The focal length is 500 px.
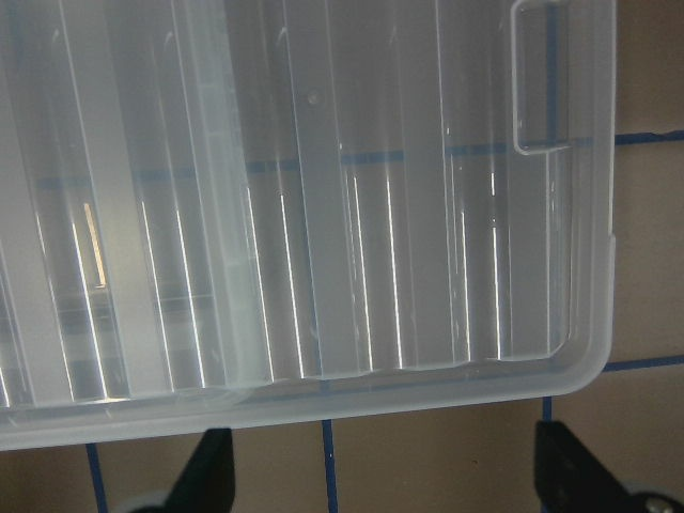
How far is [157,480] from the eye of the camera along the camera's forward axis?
529 mm

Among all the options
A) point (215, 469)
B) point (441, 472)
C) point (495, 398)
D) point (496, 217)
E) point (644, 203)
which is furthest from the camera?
point (441, 472)

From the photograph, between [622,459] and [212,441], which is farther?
[622,459]

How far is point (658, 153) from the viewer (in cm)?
49.5

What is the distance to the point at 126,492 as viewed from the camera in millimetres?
529

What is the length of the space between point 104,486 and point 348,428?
26.7 centimetres

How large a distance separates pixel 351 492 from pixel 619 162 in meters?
0.446

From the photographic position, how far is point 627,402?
1.801 feet

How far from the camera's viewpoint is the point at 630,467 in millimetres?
565

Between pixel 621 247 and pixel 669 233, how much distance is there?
5.3 cm

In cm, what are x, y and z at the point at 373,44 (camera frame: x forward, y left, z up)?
(37.3, -2.2, 15.9)

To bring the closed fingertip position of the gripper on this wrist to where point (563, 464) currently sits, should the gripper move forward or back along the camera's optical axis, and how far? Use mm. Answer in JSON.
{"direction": "back", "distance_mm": 34}

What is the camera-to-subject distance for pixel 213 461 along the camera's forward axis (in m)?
0.125

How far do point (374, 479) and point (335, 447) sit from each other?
5.9 cm

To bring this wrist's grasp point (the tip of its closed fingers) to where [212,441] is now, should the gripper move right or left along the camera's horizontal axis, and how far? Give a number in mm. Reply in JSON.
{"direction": "left", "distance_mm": 48}

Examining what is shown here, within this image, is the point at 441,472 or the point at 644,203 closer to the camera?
the point at 644,203

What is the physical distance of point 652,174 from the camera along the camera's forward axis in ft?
1.639

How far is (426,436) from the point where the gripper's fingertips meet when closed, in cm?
41.2

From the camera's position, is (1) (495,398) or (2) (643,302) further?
(2) (643,302)

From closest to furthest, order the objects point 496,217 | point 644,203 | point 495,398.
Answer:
point 495,398
point 496,217
point 644,203

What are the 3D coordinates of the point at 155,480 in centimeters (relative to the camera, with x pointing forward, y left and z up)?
(52.9, 20.1, -23.9)

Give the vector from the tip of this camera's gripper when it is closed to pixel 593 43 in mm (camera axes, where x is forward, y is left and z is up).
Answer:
(132, -135, 183)

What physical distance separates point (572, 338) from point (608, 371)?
0.264m

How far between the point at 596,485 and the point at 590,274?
0.226m

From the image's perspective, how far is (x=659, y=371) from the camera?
1.785ft

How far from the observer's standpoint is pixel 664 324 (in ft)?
1.750

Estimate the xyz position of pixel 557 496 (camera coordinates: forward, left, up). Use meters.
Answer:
(0.130, -0.056, -0.063)
